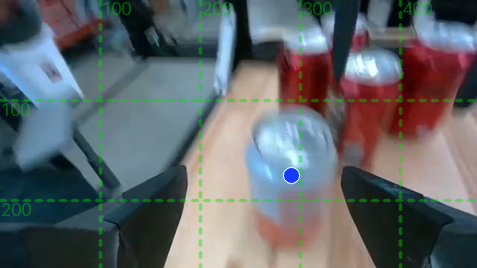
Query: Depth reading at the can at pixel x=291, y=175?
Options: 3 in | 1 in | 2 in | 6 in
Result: 6 in
